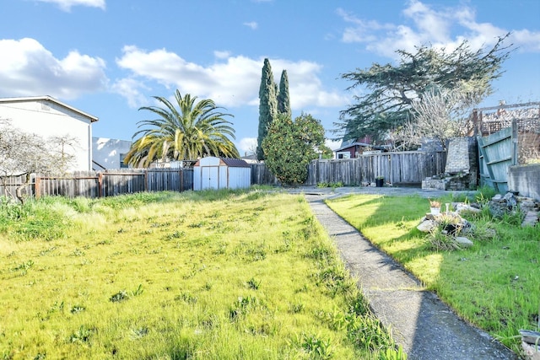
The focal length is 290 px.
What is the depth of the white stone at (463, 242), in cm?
418.8
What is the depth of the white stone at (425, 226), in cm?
474.6
